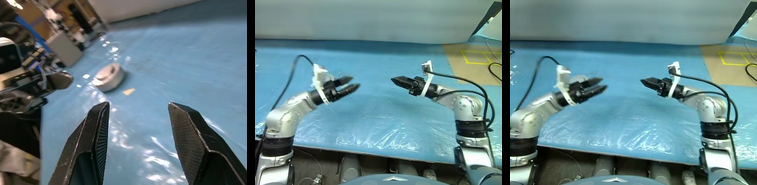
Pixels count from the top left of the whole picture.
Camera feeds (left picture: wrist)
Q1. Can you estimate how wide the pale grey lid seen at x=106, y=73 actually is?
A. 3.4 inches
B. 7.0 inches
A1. A

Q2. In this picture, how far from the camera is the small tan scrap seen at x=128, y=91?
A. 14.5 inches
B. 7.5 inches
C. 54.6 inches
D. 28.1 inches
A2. A

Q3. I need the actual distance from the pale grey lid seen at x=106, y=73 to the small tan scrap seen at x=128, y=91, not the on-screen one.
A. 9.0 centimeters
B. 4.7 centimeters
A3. A

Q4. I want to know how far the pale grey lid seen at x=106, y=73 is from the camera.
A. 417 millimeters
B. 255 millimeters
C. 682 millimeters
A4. A

